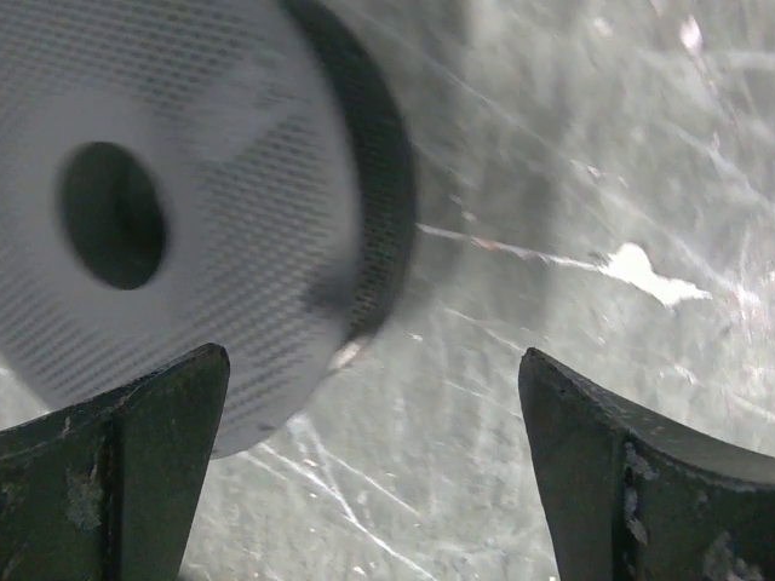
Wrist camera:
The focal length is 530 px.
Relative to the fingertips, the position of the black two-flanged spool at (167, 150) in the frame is higher.
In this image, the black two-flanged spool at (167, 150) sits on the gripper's left.
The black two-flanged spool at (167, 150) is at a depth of 0.175 m.
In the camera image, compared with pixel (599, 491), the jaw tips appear higher.
